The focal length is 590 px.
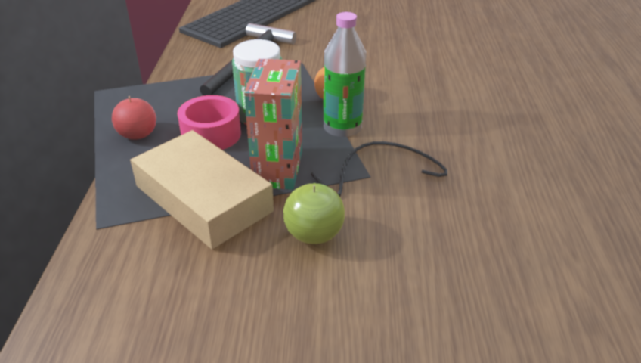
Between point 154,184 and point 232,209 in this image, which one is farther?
point 154,184

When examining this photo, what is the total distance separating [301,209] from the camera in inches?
29.75

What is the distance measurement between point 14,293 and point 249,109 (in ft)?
2.79

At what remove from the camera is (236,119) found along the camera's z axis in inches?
38.13

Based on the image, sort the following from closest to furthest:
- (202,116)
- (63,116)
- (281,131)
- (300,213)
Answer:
(300,213), (281,131), (202,116), (63,116)

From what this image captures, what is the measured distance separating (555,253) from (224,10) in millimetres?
945

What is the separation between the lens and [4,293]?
1.27 meters

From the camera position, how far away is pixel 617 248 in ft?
2.62

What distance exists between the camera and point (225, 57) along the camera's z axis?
4.030 ft

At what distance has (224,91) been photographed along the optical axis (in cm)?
111.5

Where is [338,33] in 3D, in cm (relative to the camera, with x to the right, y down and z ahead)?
(2.8, -22.9, 90.9)

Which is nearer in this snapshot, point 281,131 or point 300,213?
point 300,213

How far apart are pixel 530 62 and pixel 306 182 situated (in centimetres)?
61.1

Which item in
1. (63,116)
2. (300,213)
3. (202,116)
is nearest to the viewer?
(300,213)

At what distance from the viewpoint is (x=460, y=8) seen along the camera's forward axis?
4.720 ft

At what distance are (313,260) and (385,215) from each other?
0.445 feet

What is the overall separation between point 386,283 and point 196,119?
464 millimetres

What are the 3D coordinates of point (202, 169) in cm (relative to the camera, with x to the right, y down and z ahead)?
(-16.9, -1.8, 84.3)

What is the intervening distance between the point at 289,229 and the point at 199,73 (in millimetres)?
527

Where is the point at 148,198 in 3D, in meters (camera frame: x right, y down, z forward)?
(-0.255, 0.025, 0.871)

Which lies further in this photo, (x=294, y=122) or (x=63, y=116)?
(x=63, y=116)

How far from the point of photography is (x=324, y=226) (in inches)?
29.79

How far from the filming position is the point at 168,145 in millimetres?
888
